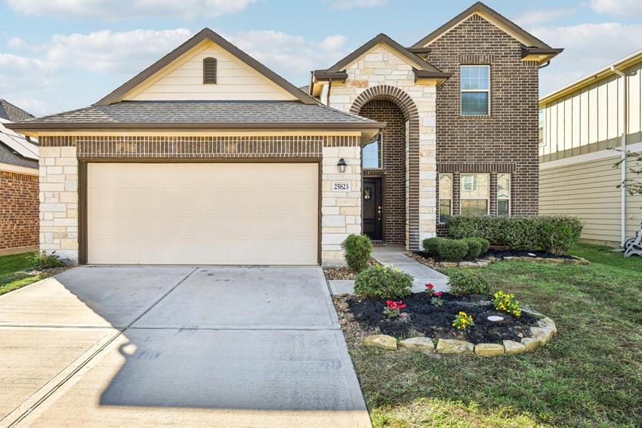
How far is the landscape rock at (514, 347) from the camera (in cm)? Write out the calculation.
Edges: (503, 346), (525, 346)
Actual size ≈ 23.5 cm
Size in pixels = 525 - 503 = 22 px
Focal length ≈ 460 px
Distance = focal length × actual size / size in pixels = 460 × 23.5 / 22 = 491.4 cm
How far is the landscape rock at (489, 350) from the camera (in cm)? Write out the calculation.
Edges: (474, 349), (504, 349)
Actual size ≈ 32.0 cm
Size in pixels = 504 - 474 = 30 px
Distance = focal length × actual size / size in pixels = 460 × 32.0 / 30 = 490.7 cm
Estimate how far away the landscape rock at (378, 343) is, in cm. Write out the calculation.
Edges: (363, 339), (397, 345)
Actual size ≈ 38.1 cm
Size in pixels = √((397 - 363)² + (345 - 339)²) = 35 px
Distance = focal length × actual size / size in pixels = 460 × 38.1 / 35 = 500.7 cm
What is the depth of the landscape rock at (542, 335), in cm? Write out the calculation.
Edges: (530, 334), (553, 334)
Actual size ≈ 26.3 cm
Size in pixels = 553 - 530 = 23 px
Distance = focal length × actual size / size in pixels = 460 × 26.3 / 23 = 526.0 cm
